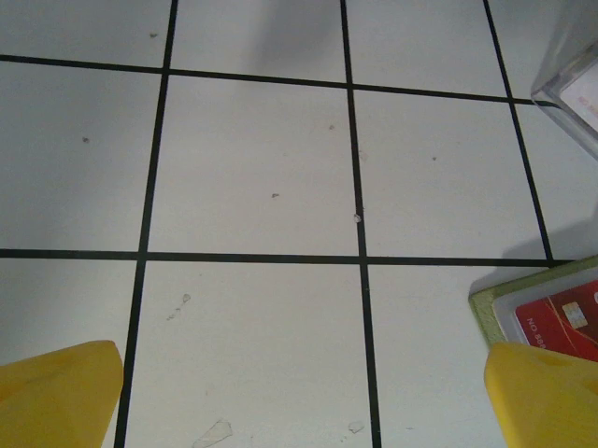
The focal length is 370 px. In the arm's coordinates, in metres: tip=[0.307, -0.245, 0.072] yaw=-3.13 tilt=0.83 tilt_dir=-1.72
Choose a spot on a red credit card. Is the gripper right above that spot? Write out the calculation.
Red credit card: pixel (559, 322)
Spot straight below the gripper: (274, 362)
Offset right in the picture ≈ 0.127 m
Offset up in the picture ≈ 0.017 m
Picture right, in the arm's axes = (cos(yaw), sin(yaw)) = (cos(-3.13), sin(-3.13)) = (-1.000, -0.012)
Picture up, in the arm's axes = (-sin(yaw), cos(yaw)) = (0.012, -1.000)
Move = offset right × picture right + offset up × picture up = 0.127 × (-1.000, -0.012) + 0.017 × (0.012, -1.000) = (-0.127, -0.019) m
New position = tip + move = (0.307, -0.245) + (-0.127, -0.019) = (0.180, -0.264) m
Distance to move = √((-0.127)² + (-0.019)²) = 0.128 m
Lined up (within 0.02 m)? 0.128 ≥ 0.02, so no
